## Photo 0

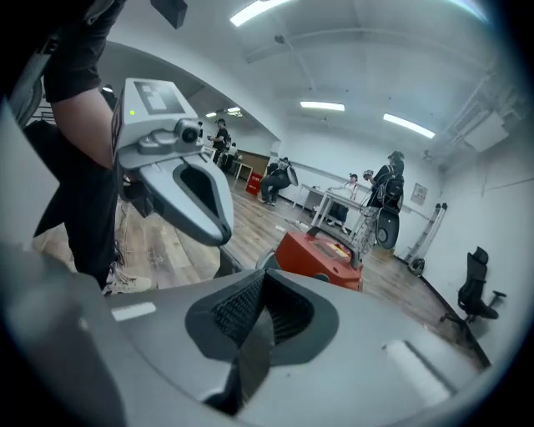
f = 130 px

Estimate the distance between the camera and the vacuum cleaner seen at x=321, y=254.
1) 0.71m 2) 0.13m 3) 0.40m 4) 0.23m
4) 0.23m
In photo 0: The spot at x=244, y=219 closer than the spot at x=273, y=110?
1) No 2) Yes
2) Yes
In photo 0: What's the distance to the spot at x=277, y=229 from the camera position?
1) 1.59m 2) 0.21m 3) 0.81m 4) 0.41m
1) 1.59m
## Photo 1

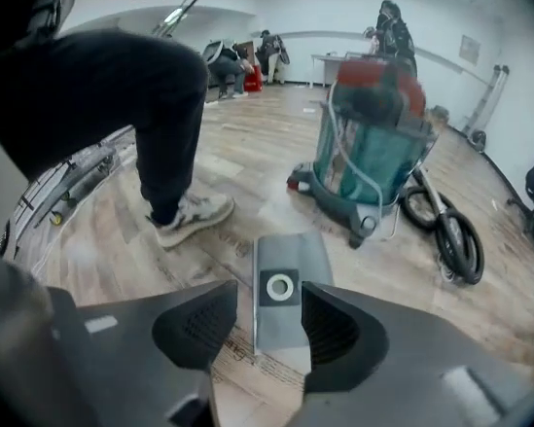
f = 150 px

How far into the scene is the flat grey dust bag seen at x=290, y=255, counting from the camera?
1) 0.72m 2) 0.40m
2) 0.40m
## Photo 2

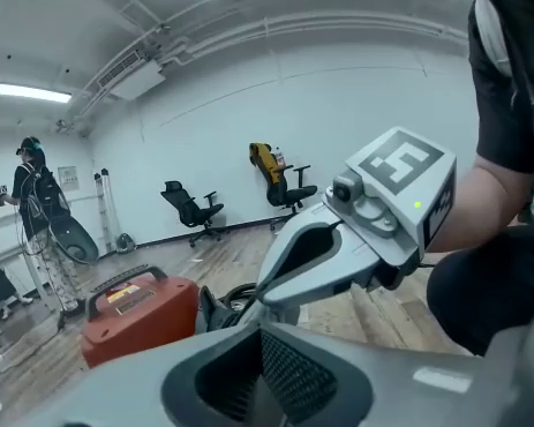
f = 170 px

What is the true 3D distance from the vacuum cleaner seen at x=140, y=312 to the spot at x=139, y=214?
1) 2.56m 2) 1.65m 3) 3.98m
3) 3.98m
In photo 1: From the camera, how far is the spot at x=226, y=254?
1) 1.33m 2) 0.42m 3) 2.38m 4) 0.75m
2) 0.42m
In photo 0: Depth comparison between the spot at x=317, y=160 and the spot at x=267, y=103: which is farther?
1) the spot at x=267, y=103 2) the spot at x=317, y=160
2) the spot at x=317, y=160
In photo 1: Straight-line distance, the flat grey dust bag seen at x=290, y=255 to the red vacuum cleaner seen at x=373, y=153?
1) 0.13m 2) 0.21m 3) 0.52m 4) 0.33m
4) 0.33m
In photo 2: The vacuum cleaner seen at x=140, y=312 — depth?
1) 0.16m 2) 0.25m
1) 0.16m
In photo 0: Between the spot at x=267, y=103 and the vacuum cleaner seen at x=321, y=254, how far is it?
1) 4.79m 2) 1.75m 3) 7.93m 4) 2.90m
1) 4.79m
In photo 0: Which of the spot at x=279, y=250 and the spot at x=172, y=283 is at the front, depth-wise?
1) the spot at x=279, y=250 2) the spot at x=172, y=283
1) the spot at x=279, y=250
